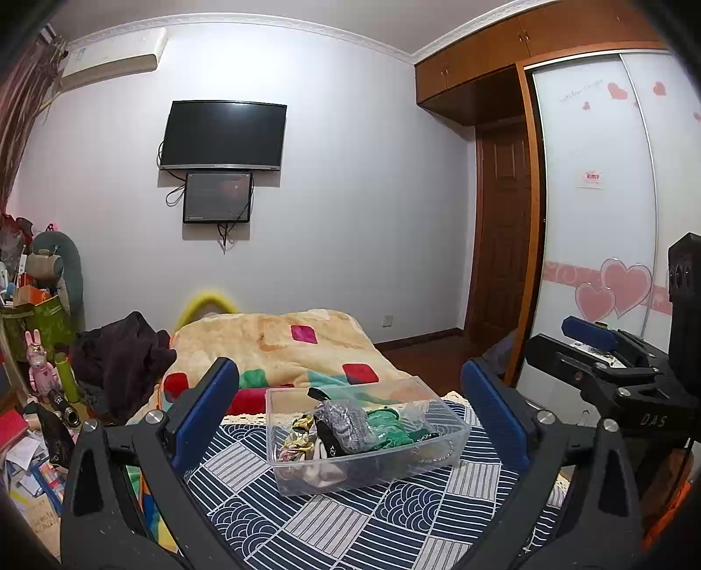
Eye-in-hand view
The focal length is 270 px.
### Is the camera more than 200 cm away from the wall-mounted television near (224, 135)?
no

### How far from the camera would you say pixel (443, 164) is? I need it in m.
2.038 m from the camera.

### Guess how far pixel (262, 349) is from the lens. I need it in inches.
It's 30.1 in away.

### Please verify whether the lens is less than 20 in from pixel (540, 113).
no

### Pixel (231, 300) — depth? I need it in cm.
Estimated at 151.1 cm.

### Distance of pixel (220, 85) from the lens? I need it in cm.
118.6 cm from the camera.

